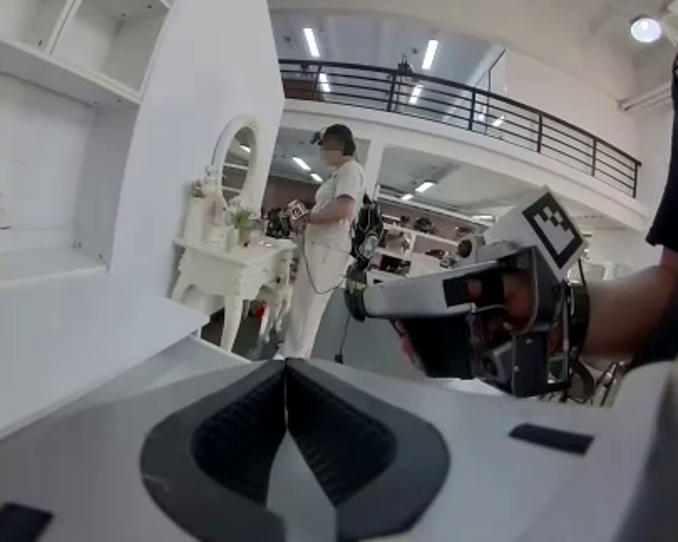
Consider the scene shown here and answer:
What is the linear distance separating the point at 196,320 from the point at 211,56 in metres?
1.27

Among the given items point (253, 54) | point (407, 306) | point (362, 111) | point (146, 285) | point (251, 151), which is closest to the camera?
point (407, 306)

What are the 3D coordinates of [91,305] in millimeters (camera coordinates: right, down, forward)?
(-529, 100, 392)

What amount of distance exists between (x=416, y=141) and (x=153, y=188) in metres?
3.40

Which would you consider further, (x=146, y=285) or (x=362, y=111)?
(x=362, y=111)

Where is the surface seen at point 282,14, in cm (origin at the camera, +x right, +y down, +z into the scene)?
(-77.4, -462.0, 307.7)

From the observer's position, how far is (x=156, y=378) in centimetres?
45.3

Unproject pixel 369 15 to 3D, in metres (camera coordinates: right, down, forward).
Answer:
(0.769, -4.188, 3.028)

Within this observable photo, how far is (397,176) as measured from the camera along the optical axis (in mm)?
4776

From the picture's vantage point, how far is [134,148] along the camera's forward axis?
1.622ft

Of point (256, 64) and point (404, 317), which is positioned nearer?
point (404, 317)

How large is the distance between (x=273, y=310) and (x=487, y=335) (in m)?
1.96

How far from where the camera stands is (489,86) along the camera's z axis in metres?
3.79

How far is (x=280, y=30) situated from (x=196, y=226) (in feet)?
16.54

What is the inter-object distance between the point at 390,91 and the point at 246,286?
383.2 centimetres

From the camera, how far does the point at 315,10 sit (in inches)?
118.24

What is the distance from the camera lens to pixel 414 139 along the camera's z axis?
325.6 centimetres

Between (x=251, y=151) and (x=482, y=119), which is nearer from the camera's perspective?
(x=251, y=151)

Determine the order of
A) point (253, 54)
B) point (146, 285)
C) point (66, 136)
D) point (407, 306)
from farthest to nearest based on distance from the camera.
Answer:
point (253, 54), point (146, 285), point (66, 136), point (407, 306)

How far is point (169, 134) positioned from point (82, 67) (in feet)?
2.05

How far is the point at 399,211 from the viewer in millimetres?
4853

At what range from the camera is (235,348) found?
1.82 meters

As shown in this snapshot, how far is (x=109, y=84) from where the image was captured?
0.34 metres
